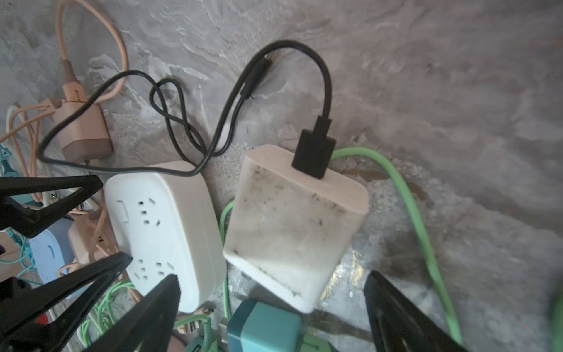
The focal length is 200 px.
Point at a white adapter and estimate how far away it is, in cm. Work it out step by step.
Location: (163, 218)
Opposite edges: (150, 173), (189, 312)
Size in the image = √((189 - 150)² + (312 - 173)²) = 144 px
Real size ≈ 9.2 cm
Distance = focal length × real size / size in the image = 200 × 9.2 / 144 = 12.8 cm
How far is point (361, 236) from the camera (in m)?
0.10
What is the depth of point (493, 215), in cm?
7.8
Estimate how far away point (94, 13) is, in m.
0.16
